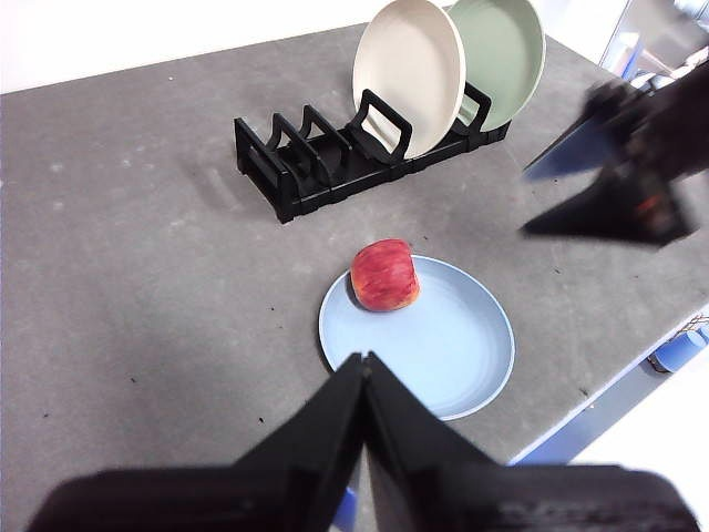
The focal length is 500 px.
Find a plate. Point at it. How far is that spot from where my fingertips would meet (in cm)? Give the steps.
Where the fingertips would meet: pixel (366, 387), depth ≈ 12.3 cm
Plate: pixel (443, 344), depth ≈ 51.8 cm
Ahead = object depth - fingertip depth = 51.8 - 12.3 = 39.5 cm
Right of the fingertips ≈ 8.2 cm
Down from the fingertips ≈ 5.0 cm
Distance = √(ahead² + right² + down²) = √(39.5² + 8.2² + 5.0²) = 40.7 cm
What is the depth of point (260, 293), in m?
0.54
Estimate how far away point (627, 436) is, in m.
0.49
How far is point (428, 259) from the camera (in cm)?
57.5
